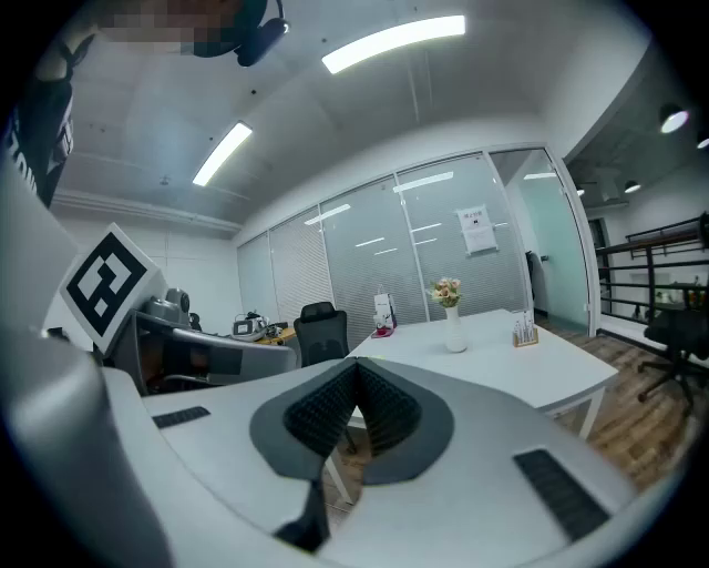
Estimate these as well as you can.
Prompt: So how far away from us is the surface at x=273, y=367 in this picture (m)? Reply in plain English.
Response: About 0.11 m from the camera.

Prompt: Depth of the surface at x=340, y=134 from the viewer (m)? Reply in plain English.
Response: Looks like 2.14 m.

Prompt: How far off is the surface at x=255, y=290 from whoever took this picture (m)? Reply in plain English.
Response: 2.92 m from the camera.

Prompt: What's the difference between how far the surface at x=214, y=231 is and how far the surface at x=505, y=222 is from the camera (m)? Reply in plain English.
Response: Depth difference is 1.49 m.

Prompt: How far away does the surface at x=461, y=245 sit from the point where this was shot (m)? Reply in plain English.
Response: The depth is 1.58 m.

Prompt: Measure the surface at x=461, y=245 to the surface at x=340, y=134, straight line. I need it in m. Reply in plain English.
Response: My estimate is 2.42 m.

